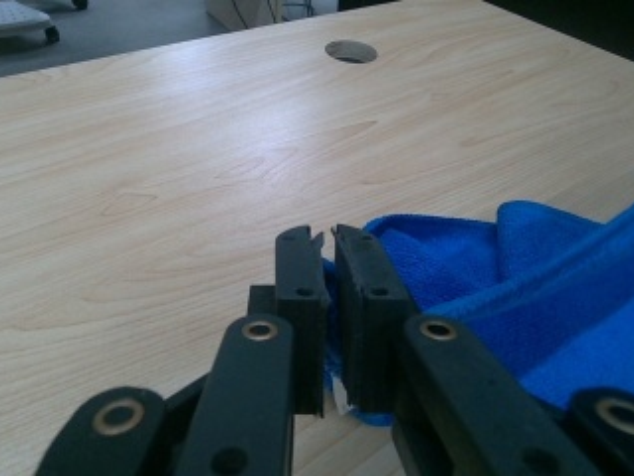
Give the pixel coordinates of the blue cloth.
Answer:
[553, 298]

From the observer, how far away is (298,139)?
11.72 inches

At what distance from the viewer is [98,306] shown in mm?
189

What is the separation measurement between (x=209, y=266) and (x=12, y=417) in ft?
0.332

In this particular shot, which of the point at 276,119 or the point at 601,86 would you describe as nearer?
the point at 276,119

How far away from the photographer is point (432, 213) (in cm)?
26.1

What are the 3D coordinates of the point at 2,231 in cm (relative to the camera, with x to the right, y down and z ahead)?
(-16.4, -0.4, 21.0)

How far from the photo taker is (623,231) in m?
0.177

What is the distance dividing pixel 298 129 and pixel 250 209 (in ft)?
0.291

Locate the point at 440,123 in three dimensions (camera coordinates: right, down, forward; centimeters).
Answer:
(9.2, -8.6, 33.2)

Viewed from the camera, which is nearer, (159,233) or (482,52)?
(159,233)

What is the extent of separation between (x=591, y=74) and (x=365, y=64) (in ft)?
0.711

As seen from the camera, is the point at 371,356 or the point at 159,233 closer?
the point at 371,356

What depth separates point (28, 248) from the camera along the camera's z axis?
0.673 ft

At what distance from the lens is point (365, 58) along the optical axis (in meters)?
0.399

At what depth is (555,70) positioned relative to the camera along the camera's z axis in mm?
424

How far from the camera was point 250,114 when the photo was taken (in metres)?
0.313

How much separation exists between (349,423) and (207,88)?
26.9 cm
